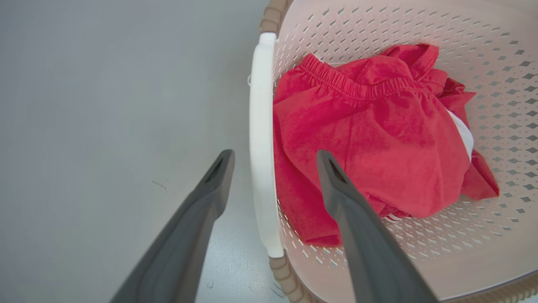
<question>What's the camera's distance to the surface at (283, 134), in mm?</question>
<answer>166 mm</answer>
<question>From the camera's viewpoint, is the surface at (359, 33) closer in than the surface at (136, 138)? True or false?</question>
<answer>True</answer>
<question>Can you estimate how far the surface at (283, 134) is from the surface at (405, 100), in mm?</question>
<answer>107 mm</answer>
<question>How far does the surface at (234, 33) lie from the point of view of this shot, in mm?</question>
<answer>234 mm</answer>
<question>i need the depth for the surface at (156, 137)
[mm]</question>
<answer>225 mm</answer>
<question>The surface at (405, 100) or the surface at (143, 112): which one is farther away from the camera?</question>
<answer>The surface at (143, 112)</answer>
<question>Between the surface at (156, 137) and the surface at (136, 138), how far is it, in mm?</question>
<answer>21 mm</answer>
